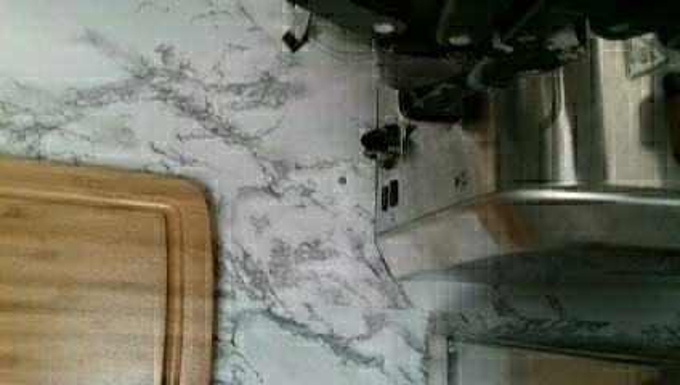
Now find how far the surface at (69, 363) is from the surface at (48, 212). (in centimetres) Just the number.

9

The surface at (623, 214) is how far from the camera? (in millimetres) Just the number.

179

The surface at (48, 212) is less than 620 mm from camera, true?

yes

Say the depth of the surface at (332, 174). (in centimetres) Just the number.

35

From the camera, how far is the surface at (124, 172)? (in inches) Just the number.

12

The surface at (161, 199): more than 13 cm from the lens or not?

yes

